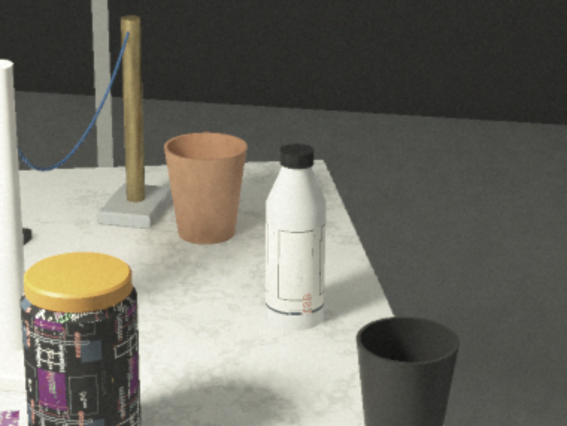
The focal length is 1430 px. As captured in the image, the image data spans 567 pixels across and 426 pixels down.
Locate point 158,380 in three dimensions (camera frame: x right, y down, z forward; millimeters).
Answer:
(-104, 140, 1202)

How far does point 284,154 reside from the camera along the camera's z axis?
1.242m

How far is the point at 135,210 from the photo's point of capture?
4.949 ft

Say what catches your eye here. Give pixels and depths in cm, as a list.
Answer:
- bottle (296, 244): 125.6 cm
- jar (81, 362): 102.5 cm
- cup (206, 184): 143.0 cm

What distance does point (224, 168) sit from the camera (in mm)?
1427

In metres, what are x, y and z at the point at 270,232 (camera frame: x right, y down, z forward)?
(-0.011, 0.017, 1.265)

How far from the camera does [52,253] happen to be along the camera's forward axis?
4.725ft

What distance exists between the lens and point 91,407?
1041 millimetres

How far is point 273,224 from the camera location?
125.8cm

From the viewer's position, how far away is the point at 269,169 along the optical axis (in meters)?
1.667

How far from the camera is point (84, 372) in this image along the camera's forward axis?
1.029m
